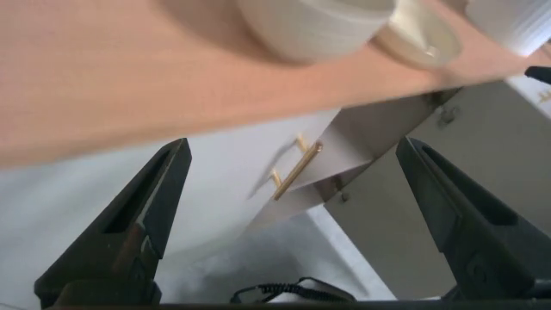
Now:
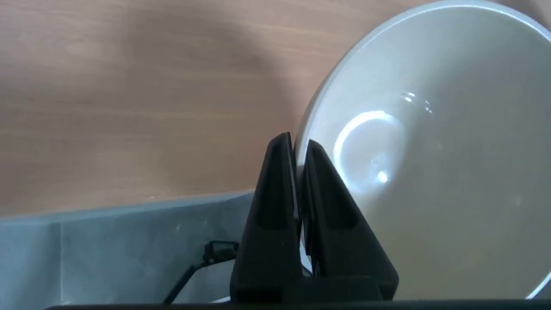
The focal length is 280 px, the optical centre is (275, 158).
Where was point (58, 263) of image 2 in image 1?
out of view
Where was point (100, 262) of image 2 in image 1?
out of view
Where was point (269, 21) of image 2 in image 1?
out of view
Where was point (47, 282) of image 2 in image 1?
out of view
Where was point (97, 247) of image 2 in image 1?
out of view
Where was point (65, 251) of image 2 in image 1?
out of view
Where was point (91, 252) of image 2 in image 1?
out of view
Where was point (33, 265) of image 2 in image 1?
out of view
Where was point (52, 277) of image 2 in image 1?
out of view
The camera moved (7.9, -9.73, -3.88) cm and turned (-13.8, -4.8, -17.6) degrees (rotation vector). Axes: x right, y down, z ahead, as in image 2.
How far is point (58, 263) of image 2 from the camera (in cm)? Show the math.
Match in image 1: out of view, so can't triangulate
Depth by eye ~ 76.9 cm
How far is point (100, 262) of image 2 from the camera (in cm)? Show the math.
Match in image 1: out of view, so can't triangulate
Depth by eye ~ 81.3 cm
